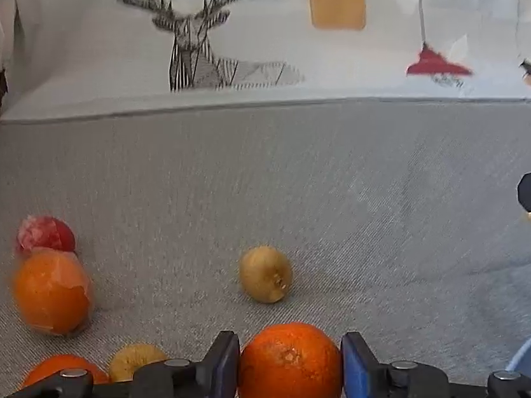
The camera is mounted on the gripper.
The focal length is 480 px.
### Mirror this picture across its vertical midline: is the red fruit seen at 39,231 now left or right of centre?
right

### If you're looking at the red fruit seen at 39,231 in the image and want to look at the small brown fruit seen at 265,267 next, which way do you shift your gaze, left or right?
right

